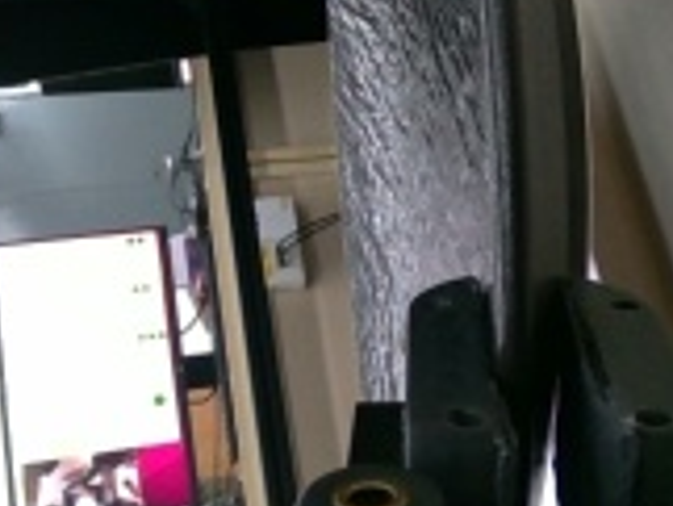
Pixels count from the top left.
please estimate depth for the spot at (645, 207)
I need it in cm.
Estimated at 23.0 centimeters.
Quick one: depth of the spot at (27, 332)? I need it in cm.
Close to 179.8 centimeters.
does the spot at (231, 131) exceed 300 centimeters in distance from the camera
no
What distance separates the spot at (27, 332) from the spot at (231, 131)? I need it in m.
~0.706 meters
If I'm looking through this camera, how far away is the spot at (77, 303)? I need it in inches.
Around 71.6 inches.
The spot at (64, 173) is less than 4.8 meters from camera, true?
yes
